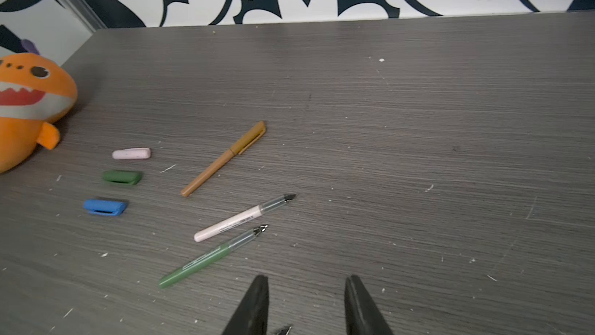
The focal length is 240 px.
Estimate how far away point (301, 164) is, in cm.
31.5
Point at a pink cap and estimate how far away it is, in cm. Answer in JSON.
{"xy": [137, 152], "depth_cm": 36.6}
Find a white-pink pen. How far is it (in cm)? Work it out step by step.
Pixel: (259, 210)
Opposite edges: (194, 239), (295, 194)
Apparent size = √((295 − 194)² + (239 − 194)²) = 111 px
Real size ≈ 12.4 cm
Depth = focal length × real size ÷ apparent size = 240 × 12.4 ÷ 111 = 26.8 cm
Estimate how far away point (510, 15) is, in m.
0.401
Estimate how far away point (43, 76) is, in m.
0.412
